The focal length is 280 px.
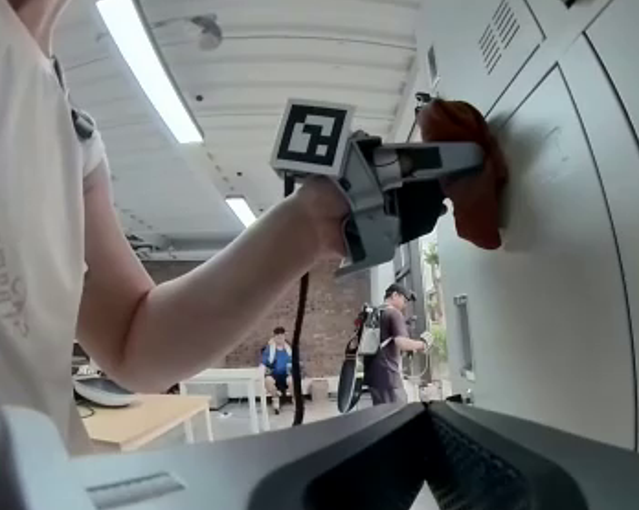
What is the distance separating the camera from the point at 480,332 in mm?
249

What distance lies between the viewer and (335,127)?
22.2cm

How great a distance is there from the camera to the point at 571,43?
107 millimetres

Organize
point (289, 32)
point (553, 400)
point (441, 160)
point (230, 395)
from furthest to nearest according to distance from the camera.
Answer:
point (230, 395) > point (289, 32) > point (441, 160) > point (553, 400)

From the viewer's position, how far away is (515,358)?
0.182 m

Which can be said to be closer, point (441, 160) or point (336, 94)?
point (441, 160)

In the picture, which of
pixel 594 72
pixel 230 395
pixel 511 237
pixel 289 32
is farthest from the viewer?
pixel 230 395

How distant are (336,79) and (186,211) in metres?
3.300

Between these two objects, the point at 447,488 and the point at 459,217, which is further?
the point at 459,217

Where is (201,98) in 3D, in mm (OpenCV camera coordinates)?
(-1063, -1284, 2278)

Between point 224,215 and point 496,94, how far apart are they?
469.4 cm

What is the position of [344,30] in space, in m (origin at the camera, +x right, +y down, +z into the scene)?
(0.050, -1.460, 1.580)

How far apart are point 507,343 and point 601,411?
0.109m

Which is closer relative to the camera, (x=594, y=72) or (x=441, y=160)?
(x=594, y=72)

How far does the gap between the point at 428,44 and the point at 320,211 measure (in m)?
0.427

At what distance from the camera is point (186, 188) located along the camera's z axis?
3716 millimetres

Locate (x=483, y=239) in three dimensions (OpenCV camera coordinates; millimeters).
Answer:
(147, -16, 221)

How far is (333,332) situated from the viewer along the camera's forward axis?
528.7 cm

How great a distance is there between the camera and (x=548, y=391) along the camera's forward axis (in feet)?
0.451

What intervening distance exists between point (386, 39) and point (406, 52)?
0.186 metres

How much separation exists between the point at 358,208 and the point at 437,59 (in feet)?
1.136

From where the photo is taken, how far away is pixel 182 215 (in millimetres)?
4593

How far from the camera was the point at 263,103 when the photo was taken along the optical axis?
92.26 inches
